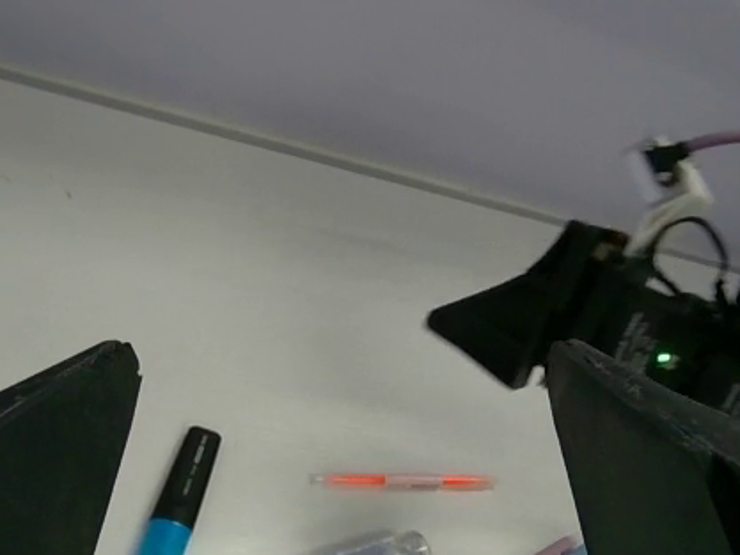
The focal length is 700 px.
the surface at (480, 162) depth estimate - 82 cm
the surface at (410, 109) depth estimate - 76 cm
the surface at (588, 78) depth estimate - 75 cm
